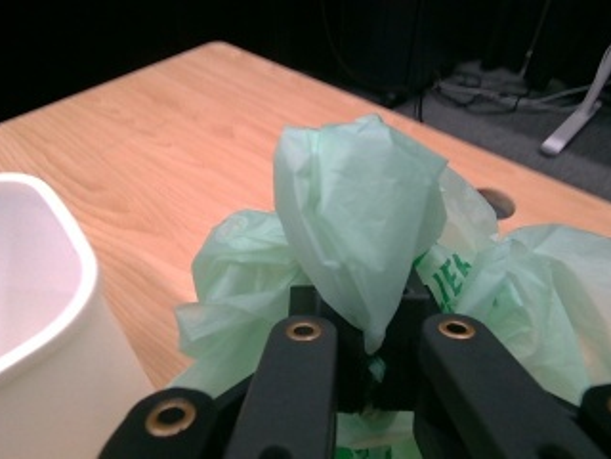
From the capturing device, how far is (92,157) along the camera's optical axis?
0.495 meters

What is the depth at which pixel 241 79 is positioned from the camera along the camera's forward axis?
24.92 inches

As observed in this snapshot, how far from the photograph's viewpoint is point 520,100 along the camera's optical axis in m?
1.860

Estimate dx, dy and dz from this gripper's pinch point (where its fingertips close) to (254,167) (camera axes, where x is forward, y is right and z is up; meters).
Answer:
(0.368, -0.070, 0.078)

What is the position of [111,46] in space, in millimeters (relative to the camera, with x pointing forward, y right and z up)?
(1307, -606, 571)

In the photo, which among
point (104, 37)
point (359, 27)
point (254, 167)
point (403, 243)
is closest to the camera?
point (403, 243)

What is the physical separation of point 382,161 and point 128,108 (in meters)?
0.574

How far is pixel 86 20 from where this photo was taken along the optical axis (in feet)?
3.988

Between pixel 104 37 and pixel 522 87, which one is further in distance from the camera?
pixel 522 87

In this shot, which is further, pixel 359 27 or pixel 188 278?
pixel 359 27

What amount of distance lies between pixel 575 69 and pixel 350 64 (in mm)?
1040

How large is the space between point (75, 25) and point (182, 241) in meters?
1.137

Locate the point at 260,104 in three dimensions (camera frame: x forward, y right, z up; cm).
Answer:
(57.8, -6.2, 17.4)

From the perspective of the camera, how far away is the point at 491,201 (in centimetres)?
43.3

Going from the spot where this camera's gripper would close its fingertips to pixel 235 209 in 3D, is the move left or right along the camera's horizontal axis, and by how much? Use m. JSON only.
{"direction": "left", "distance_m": 0.083}

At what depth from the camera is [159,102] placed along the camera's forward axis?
23.01 inches

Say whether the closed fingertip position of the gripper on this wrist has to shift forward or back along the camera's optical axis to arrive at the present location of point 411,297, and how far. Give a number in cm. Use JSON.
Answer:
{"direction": "back", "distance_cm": 2.9}

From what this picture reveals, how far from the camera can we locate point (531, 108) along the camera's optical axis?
183.3cm

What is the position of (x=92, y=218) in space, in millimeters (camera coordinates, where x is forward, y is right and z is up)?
(423, -214, 11)

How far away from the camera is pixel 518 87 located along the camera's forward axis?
1.950 metres

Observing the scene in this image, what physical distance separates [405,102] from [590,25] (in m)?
0.809

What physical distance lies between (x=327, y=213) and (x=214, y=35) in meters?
1.657

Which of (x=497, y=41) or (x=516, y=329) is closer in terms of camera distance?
(x=516, y=329)

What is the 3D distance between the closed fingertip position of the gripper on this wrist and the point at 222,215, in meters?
0.328

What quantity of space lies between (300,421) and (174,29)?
1615 millimetres

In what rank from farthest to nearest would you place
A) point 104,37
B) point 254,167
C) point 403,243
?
point 104,37
point 254,167
point 403,243

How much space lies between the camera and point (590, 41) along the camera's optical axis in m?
1.713
